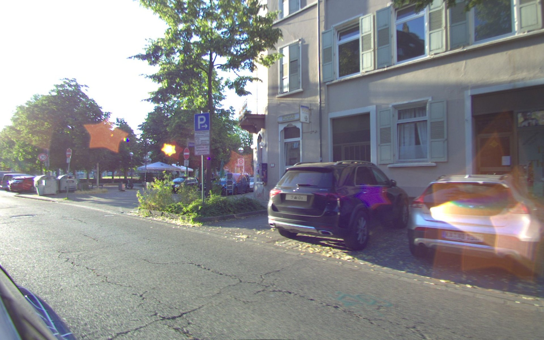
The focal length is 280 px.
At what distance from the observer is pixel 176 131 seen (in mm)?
31125

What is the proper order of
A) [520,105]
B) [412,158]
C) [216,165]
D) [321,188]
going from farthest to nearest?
[216,165] > [412,158] > [520,105] > [321,188]

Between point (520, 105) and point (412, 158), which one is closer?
point (520, 105)

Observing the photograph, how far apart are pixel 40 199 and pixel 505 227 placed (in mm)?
24951

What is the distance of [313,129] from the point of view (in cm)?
1373

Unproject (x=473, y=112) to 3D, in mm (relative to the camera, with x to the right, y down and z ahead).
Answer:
(6978, -1865, 9580)

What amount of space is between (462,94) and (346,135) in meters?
4.51

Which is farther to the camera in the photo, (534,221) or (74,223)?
(74,223)

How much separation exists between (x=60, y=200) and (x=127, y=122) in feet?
135

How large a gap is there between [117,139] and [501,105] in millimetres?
41617

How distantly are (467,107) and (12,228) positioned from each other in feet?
48.5

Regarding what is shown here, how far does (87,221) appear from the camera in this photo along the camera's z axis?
9513 mm

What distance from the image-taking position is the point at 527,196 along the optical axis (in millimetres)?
3997

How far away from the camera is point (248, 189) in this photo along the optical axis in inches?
1009

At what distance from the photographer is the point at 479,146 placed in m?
10.1

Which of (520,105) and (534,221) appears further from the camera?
(520,105)

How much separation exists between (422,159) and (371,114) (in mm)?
2677

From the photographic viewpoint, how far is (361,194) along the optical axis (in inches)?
225

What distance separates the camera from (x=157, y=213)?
10522 millimetres

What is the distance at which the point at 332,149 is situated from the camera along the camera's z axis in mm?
13237

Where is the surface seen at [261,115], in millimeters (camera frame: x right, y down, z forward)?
(-381, -2953, 16105)

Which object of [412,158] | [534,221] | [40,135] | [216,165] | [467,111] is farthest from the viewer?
[216,165]

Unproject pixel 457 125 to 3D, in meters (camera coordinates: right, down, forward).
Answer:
(6.62, -1.46, 9.85)
